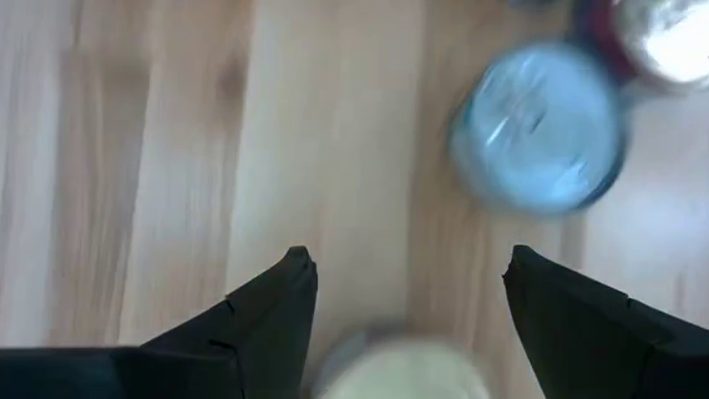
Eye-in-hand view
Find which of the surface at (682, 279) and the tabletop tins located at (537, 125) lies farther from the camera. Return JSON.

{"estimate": "surface at (682, 279)"}

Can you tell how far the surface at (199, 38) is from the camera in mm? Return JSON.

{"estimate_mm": 200}

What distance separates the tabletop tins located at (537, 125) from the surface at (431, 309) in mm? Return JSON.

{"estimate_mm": 107}

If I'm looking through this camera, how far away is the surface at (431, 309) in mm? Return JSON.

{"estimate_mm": 208}

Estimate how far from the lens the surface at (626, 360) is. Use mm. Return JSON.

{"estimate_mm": 60}

